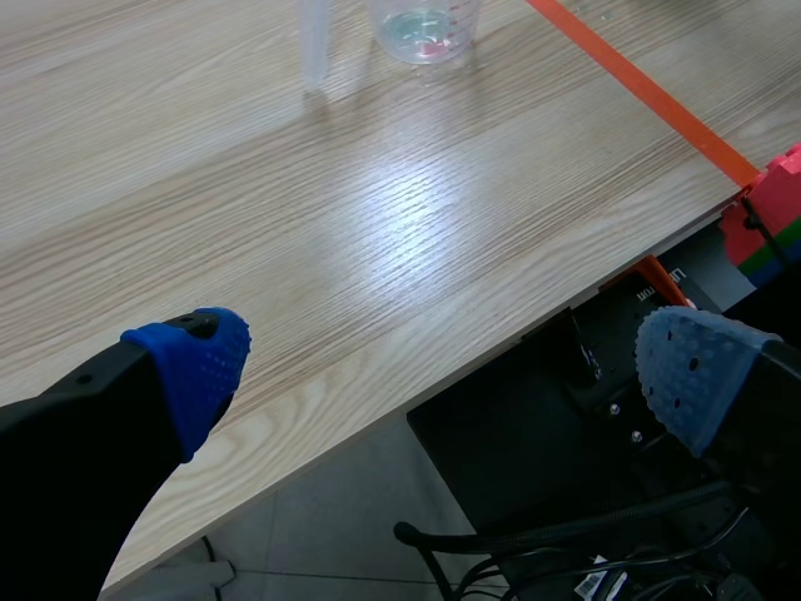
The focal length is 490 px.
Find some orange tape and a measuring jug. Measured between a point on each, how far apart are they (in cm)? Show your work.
Orange tape: at (691, 128), depth ≈ 32.3 cm
Measuring jug: at (423, 31), depth ≈ 32.6 cm
Gap in the image plane ≈ 18.9 cm
Depth gap = 32.6 − 32.3 = 0.3 cm
Total distance = √(gap in the image plane² + depth gap²) = √(18.9² + 0.3²) = 18.9 cm
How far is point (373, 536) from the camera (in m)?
0.878
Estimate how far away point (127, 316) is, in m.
0.272
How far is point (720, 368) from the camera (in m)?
0.095
